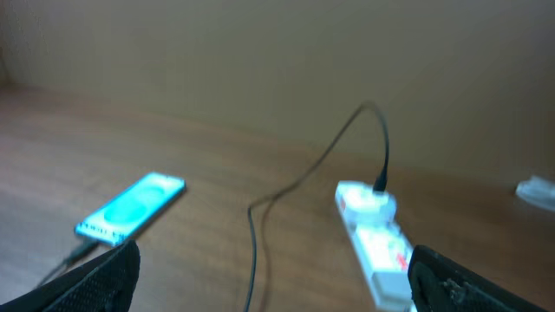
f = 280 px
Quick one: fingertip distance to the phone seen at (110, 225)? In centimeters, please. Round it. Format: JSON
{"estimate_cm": 32}
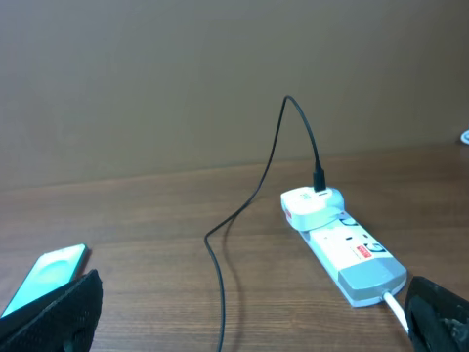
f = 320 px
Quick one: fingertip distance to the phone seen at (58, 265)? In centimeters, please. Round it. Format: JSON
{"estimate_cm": 42}
